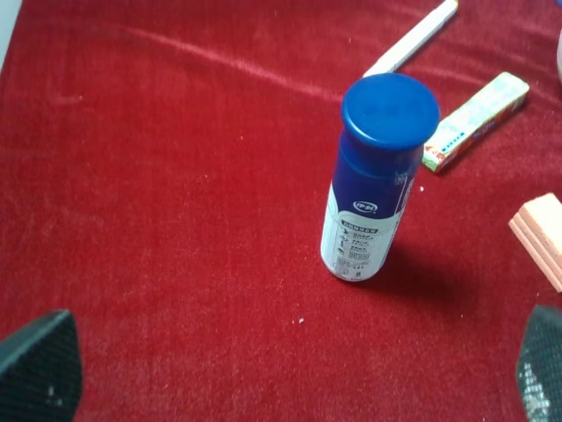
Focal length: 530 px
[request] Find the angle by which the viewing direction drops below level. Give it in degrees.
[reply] about 60°
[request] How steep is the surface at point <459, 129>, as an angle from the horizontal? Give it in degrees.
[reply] about 3°
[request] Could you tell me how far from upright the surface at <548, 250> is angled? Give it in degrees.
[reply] about 1°
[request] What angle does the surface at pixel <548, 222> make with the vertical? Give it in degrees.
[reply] about 83°
